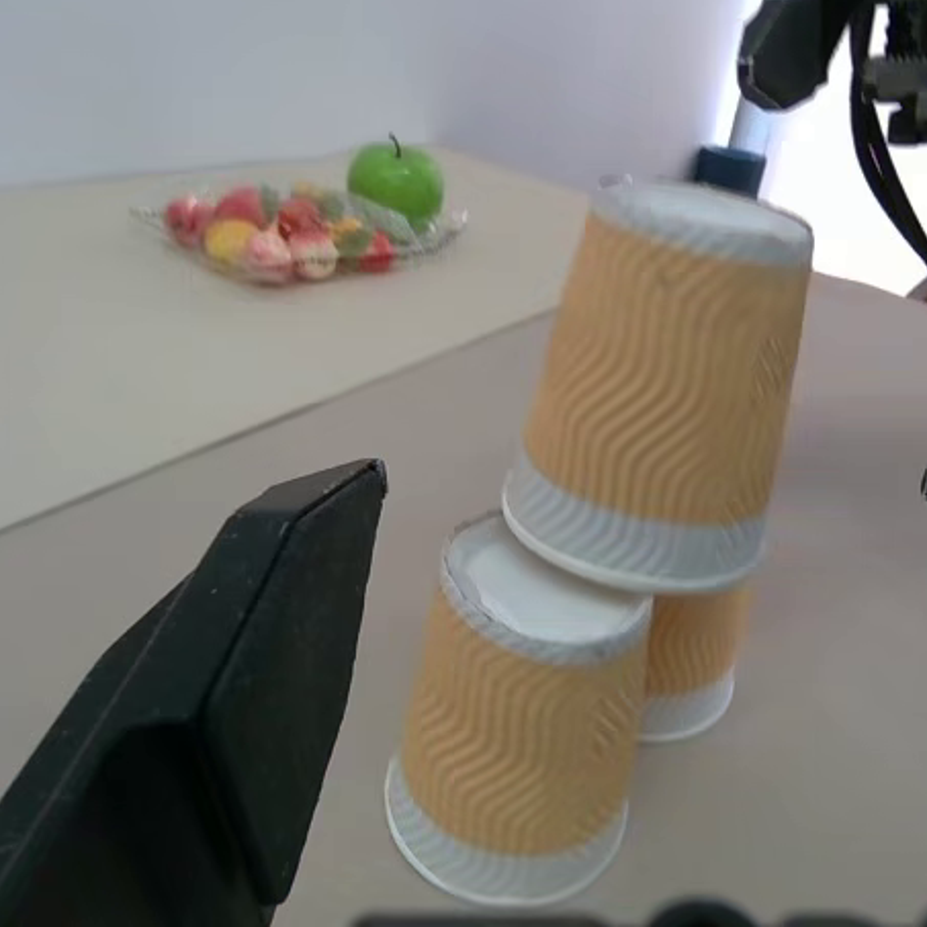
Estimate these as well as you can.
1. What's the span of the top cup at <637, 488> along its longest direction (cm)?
9.2 cm
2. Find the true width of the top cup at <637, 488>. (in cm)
5.7 cm
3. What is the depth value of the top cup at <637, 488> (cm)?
17.9 cm
